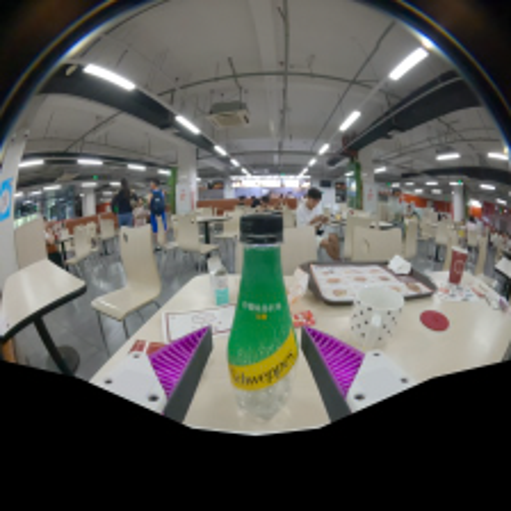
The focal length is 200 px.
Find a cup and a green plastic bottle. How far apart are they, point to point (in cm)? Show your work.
Cup: at (377, 322), depth ≈ 23.9 cm
Green plastic bottle: at (263, 347), depth ≈ 13.5 cm
Difference across the image ≈ 17.4 cm
Depth difference = 23.9 − 13.5 = 10.4 cm
Total distance = √(difference across the image² + depth difference²) = √(17.4² + 10.4²) = 20.3 cm
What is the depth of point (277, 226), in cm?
13.3
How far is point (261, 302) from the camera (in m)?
0.14
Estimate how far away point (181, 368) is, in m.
0.09
